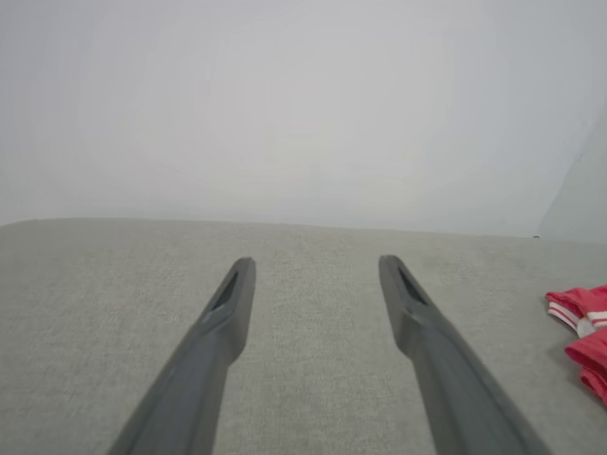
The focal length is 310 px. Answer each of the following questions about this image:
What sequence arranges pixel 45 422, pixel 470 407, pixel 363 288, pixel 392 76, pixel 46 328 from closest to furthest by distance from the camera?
pixel 470 407
pixel 45 422
pixel 46 328
pixel 363 288
pixel 392 76

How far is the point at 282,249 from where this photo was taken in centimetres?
36.9

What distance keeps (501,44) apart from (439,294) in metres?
0.48

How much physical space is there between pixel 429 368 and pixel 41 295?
1.088 feet

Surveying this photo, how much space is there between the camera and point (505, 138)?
1.964 ft

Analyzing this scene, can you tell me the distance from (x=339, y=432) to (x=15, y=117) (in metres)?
0.60

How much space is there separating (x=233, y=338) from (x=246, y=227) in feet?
1.11

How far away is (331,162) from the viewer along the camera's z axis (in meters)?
0.57

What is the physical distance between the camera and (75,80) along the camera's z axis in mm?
450

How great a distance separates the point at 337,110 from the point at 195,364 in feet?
1.70

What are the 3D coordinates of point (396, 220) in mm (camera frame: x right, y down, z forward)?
(197, -14, 652)

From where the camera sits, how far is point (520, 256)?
0.42 metres

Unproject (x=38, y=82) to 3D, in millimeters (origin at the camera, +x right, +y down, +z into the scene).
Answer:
(-382, -209, 444)

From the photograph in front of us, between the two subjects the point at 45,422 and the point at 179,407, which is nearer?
the point at 179,407

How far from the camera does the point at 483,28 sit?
49.2 centimetres

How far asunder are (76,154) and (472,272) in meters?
0.60

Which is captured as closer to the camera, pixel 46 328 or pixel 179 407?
pixel 179 407

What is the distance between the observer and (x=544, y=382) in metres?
0.23

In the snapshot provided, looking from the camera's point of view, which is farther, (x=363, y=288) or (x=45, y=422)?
(x=363, y=288)

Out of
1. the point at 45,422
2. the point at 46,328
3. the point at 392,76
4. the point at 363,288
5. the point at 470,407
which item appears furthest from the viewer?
the point at 392,76

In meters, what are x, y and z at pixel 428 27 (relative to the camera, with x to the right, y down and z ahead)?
(0.203, -0.327, 0.481)

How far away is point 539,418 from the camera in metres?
0.21

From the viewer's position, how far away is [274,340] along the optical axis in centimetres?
24.9
